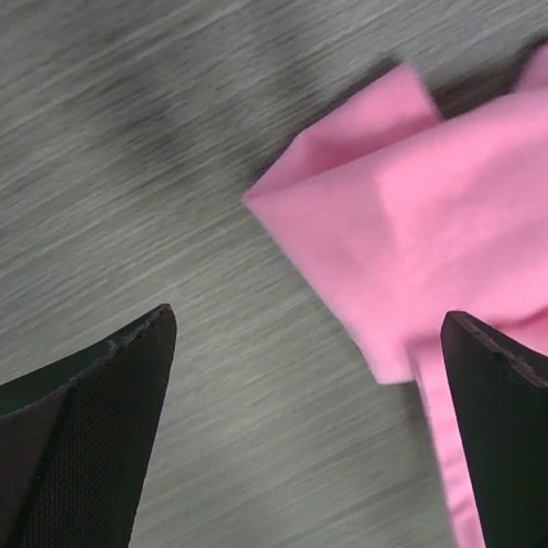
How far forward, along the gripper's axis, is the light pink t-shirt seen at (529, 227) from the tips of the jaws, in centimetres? About 4.1 centimetres.
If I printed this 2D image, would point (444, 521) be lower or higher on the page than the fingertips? Lower.
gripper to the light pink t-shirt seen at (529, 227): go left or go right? right
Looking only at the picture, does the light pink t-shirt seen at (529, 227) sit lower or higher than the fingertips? Higher.
